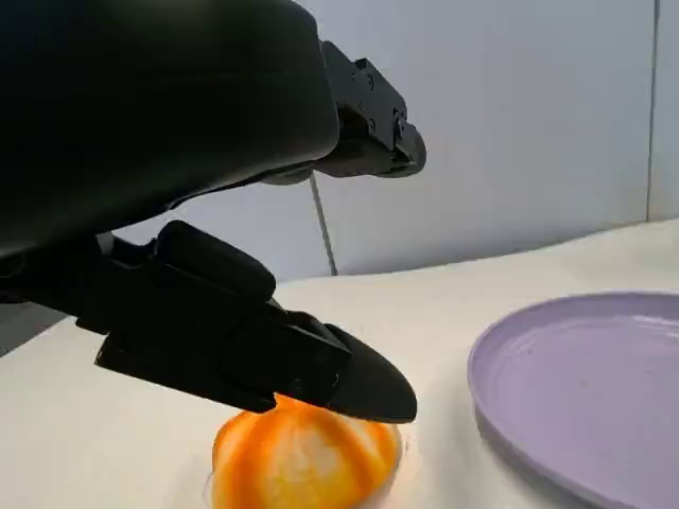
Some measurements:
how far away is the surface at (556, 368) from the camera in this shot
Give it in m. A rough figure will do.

Close to 0.28m.

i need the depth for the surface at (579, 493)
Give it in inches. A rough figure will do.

7in.

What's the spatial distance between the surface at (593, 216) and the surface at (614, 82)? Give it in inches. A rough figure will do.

Around 6in.

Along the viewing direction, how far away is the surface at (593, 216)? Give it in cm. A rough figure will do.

About 50cm.

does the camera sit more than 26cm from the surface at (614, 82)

yes

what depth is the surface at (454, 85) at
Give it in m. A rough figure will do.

0.47m.

